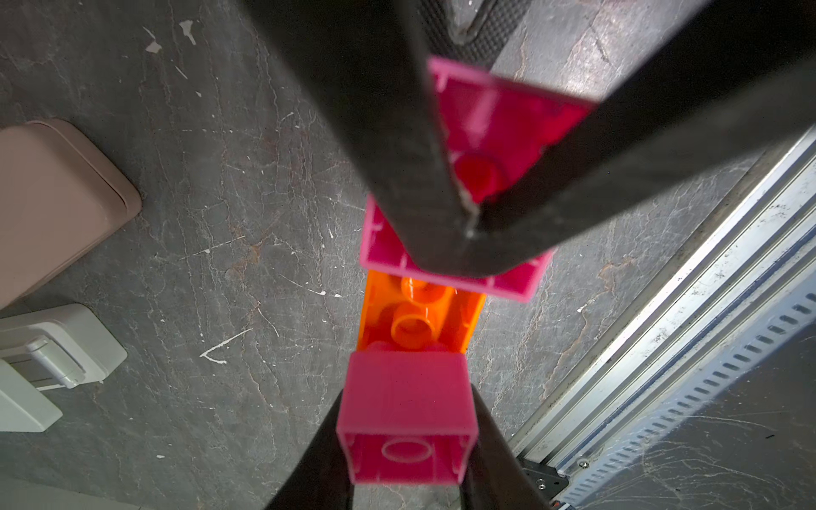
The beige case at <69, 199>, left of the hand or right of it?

left

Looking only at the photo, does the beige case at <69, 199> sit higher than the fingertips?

yes

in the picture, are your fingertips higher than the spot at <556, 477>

yes

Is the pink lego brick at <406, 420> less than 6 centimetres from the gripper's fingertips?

yes

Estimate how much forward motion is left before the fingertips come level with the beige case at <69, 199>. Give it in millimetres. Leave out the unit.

107

